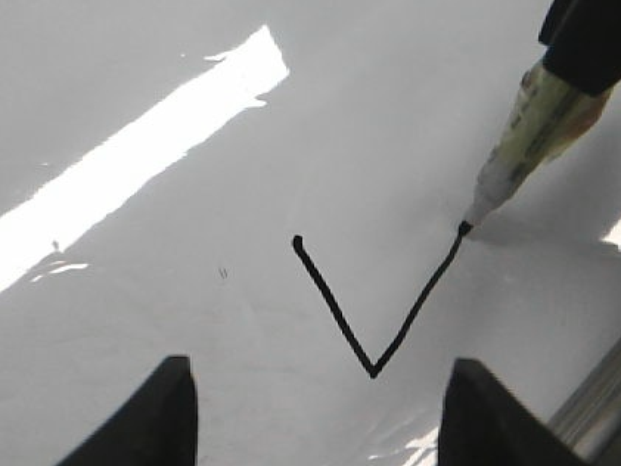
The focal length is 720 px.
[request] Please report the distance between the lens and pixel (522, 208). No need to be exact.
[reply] I'd estimate 30 cm.
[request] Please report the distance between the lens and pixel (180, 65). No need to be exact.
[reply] I'd estimate 29 cm.
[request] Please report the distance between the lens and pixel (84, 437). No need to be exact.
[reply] I'd estimate 24 cm.
